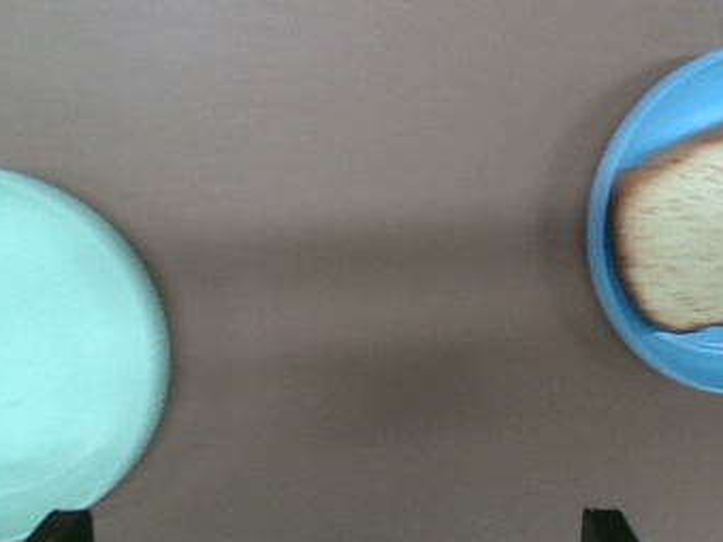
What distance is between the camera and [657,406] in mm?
495

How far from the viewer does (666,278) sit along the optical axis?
45.0 cm

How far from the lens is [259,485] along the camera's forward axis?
0.479 metres

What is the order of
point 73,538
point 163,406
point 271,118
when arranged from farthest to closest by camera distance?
point 163,406 > point 271,118 > point 73,538

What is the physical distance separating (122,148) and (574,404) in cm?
29.3

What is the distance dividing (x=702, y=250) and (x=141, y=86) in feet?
1.025

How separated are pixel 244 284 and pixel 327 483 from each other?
126 millimetres

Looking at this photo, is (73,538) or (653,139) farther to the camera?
(653,139)

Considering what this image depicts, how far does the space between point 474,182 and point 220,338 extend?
0.163m

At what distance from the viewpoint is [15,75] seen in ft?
1.361

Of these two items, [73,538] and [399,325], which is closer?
[73,538]

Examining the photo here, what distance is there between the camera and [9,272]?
0.430m

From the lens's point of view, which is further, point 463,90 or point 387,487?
point 387,487

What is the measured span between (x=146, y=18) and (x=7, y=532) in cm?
27.9

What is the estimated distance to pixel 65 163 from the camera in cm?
42.7

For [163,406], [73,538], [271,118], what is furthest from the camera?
[163,406]

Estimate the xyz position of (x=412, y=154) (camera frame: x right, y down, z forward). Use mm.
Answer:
(28, -63, 446)

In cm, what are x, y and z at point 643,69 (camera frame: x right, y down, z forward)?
(15.7, -11.2, 44.8)

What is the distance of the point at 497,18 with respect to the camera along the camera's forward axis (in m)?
0.434

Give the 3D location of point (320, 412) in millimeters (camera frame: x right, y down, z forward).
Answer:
(-22, 79, 473)

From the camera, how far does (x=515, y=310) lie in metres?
0.472

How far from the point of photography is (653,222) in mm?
444

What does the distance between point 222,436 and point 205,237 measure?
0.369 ft
